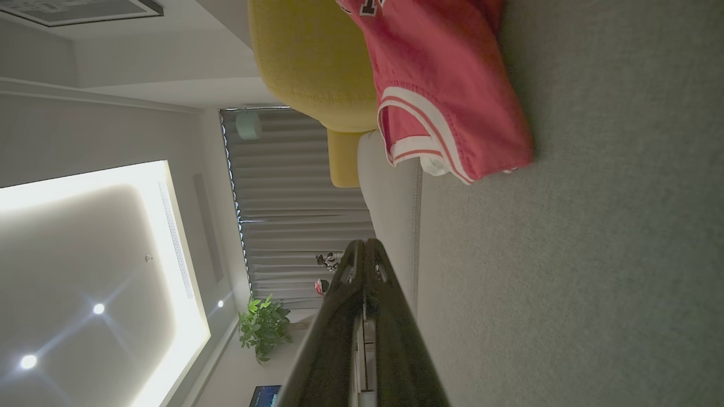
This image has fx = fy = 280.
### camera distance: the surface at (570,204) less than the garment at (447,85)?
yes

